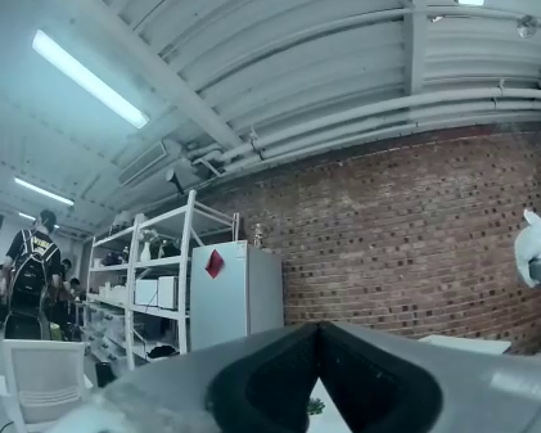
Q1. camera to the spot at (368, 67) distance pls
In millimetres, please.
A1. 1247 mm.

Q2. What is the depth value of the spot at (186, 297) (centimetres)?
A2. 138.4 cm.

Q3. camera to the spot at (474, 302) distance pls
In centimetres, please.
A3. 81.8 cm.

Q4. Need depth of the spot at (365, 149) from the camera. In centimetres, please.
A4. 161.1 cm.

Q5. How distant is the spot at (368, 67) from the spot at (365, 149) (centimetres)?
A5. 73.1 cm.

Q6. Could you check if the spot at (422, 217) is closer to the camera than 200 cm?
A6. Yes.

